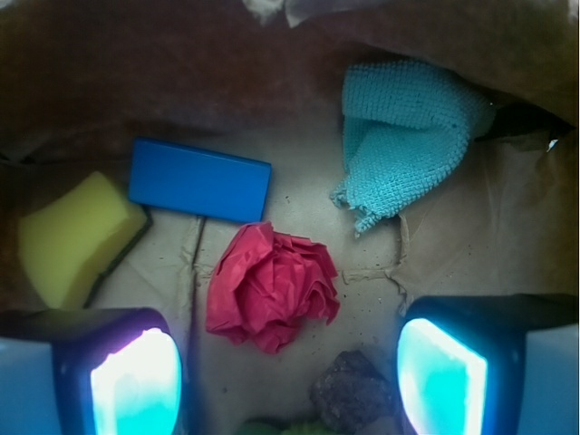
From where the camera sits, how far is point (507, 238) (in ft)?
0.460

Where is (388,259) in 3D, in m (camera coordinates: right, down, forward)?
(0.055, 0.019, 0.146)

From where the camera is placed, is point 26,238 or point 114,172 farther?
point 114,172

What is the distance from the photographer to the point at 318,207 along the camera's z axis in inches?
5.98

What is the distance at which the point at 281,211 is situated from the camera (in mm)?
152

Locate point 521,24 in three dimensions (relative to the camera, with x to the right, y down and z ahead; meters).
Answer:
(0.058, -0.046, 0.062)

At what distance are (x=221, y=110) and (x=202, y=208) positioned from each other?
4.9cm

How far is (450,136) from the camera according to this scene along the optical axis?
4.21 inches

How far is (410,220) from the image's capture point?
5.56 inches

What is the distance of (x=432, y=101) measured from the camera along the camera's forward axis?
4.02 inches

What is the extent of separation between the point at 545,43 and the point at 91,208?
162mm

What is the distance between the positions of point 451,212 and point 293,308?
9.9 cm

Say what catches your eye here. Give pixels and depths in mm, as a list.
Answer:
- red paper (271, 285): 102 mm
- yellow sponge (72, 236): 123 mm
- teal knitted cloth (408, 136): 126 mm
- blue block (200, 180): 132 mm
- brown paper bag (470, 217): 145 mm

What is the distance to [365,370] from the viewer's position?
0.124 meters

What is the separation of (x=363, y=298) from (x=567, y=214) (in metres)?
0.098

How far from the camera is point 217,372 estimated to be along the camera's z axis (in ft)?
0.453
